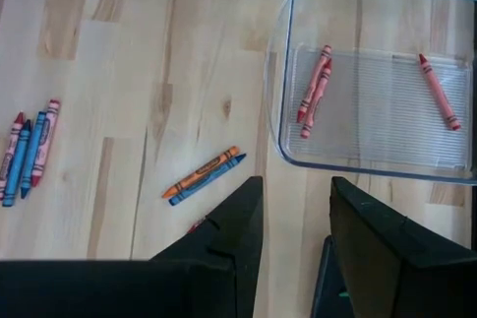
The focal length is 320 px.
1. After rotating the image 180 degrees, does the blue crayon seen at (233,161) appear to the left of the red crayon seen at (449,117)?
no
2. Which side of centre would the red crayon seen at (449,117) appear on in a copy of this photo wrongly mirrored left-to-right once, right or left?
left
3. If you swept your eyes down from the top edge of the picture, which of the red crayon seen at (449,117) or the orange crayon seen at (211,165) would you come to first?
the red crayon
